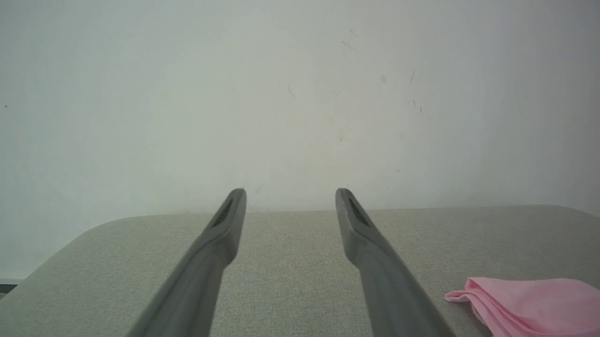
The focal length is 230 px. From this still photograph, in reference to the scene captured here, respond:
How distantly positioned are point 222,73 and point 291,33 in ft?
0.53

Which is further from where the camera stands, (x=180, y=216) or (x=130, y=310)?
(x=180, y=216)

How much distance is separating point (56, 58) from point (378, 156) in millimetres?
734

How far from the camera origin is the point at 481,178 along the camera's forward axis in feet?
1.98

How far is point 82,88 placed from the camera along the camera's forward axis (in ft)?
1.56

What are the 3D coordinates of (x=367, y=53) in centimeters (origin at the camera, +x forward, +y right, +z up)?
(48.2, 14.4, 22.9)

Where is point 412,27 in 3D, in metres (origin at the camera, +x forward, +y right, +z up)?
(0.469, 0.234, 0.278)

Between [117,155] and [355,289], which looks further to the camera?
[117,155]

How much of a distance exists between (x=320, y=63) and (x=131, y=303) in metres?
0.49

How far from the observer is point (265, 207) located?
23.66 inches

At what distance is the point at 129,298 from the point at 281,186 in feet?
1.21

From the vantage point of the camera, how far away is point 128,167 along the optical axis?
1.790 ft

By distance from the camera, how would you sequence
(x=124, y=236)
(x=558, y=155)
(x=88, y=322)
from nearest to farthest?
1. (x=88, y=322)
2. (x=124, y=236)
3. (x=558, y=155)

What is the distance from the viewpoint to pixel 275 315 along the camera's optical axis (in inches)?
9.33

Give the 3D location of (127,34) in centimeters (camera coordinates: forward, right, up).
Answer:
(44.8, -34.1, 25.6)

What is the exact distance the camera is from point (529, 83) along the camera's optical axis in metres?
0.52

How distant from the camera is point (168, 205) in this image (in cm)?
58.7

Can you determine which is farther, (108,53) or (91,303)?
(108,53)

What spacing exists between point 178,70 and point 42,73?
291 millimetres

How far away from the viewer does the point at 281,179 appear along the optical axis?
22.65 inches

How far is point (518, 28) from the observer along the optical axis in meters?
0.47

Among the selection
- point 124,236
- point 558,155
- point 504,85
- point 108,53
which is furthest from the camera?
point 558,155

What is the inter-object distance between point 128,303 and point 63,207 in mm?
530
